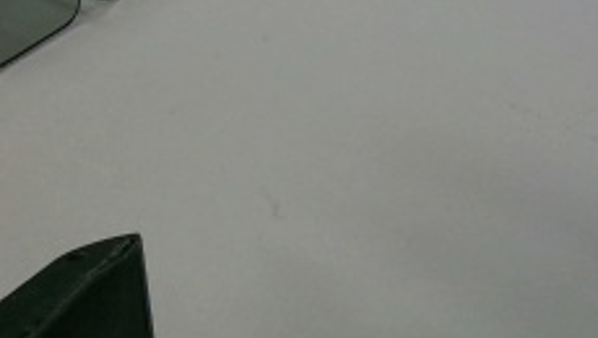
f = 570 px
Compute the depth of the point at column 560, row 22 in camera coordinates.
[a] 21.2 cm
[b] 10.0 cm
[a]
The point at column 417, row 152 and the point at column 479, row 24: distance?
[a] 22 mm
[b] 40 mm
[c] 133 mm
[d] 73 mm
[d]
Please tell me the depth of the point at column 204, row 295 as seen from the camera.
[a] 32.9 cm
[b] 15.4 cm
[b]
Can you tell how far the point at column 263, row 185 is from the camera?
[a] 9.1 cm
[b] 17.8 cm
[b]
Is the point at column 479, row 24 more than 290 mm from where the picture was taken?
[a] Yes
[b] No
[b]
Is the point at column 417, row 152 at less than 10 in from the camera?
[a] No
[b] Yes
[b]
